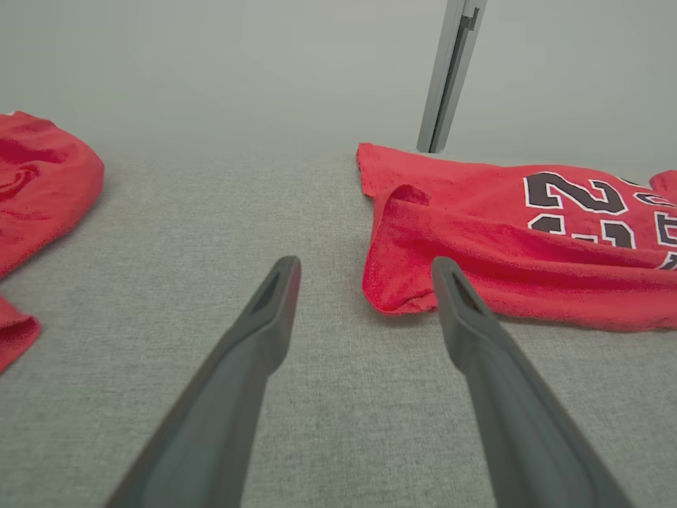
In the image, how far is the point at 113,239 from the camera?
0.258 m

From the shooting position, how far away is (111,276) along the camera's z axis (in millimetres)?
231

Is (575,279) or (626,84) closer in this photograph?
(575,279)

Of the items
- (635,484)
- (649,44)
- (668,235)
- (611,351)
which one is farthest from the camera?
(649,44)

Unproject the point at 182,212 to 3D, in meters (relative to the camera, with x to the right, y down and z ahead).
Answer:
(-0.123, -0.033, 0.286)

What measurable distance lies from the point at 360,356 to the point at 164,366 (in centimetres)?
10.2

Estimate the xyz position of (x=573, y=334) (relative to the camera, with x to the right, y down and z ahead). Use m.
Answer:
(0.150, 0.052, 0.205)

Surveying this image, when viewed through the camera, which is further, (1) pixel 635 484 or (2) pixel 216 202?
(2) pixel 216 202

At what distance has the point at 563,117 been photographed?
0.670m

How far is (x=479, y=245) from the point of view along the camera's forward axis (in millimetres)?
221

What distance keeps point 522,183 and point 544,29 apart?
503mm

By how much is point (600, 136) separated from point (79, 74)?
1.046 m

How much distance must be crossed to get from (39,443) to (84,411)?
0.020 metres

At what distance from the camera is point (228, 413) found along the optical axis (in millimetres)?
65

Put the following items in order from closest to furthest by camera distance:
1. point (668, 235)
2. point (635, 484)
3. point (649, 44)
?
point (635, 484) → point (668, 235) → point (649, 44)

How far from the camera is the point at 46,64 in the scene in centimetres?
61.8

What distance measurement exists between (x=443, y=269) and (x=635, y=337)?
0.202 meters

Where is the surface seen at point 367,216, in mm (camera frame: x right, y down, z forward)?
(25, -31, 290)

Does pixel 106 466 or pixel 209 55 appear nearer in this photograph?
pixel 106 466

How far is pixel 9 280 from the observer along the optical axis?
227 millimetres

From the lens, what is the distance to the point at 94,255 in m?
0.245

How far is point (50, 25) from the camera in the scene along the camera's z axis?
579 mm

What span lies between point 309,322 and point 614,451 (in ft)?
0.573
